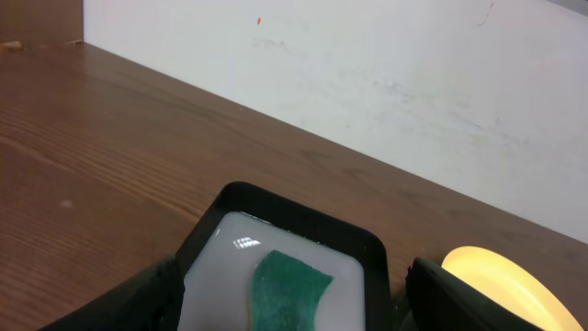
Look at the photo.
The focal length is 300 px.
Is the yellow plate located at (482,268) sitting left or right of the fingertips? right
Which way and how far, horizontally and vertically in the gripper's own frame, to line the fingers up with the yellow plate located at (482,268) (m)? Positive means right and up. (0.231, -0.202)
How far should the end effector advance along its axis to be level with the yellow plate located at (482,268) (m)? 0.203
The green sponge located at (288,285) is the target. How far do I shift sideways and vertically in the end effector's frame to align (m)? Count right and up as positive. (-0.006, -0.130)
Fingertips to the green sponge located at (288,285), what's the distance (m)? 0.172
